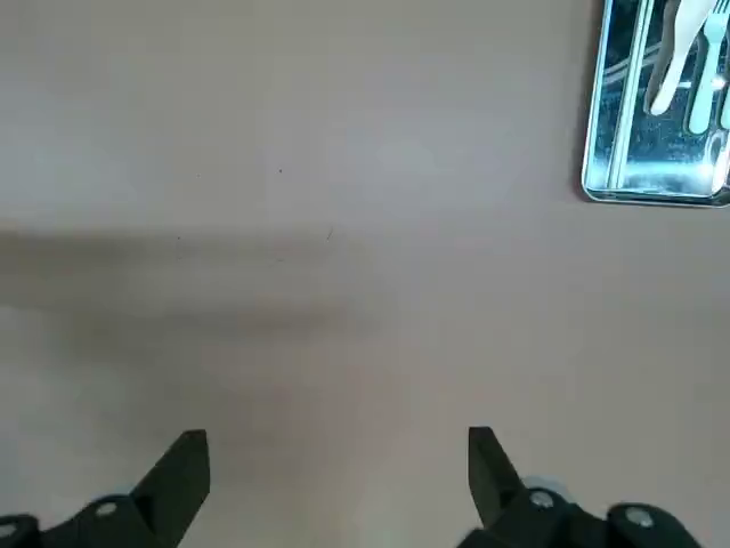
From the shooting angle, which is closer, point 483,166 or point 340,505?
point 483,166

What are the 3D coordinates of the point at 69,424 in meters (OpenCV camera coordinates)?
(-0.411, 0.205, 0.605)

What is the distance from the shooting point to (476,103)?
1.762 ft

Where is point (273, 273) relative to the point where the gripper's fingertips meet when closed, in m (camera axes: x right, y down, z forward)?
(-0.112, -0.058, 0.416)

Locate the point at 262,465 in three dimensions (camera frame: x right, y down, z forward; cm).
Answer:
(-14.6, 26.7, 62.0)

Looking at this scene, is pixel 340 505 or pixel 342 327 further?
pixel 340 505

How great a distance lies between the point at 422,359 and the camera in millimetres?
595

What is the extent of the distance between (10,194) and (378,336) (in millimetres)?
497

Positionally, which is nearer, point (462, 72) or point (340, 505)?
point (462, 72)

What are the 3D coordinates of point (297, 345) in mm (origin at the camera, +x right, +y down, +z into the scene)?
(-92, 92, 589)

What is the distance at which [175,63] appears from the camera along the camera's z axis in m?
0.52

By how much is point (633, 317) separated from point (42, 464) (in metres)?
0.84

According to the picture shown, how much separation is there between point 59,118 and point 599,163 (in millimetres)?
666

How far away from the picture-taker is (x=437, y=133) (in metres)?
0.54

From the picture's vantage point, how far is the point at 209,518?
633 millimetres

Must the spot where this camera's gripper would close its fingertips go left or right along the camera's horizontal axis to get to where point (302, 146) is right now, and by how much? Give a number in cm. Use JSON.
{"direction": "left", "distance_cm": 7.0}

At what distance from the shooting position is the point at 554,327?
0.59 metres

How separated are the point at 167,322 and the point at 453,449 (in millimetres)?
428

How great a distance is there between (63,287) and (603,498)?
31.66 inches

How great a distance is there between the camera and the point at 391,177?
552mm

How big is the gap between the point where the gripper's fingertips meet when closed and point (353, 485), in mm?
531

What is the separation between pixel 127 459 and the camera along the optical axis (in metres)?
0.61

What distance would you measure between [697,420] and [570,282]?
27.9 centimetres

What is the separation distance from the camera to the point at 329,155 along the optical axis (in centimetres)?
54.6

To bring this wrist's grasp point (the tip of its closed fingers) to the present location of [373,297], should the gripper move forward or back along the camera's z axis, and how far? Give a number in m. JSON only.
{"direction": "forward", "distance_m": 0.423}
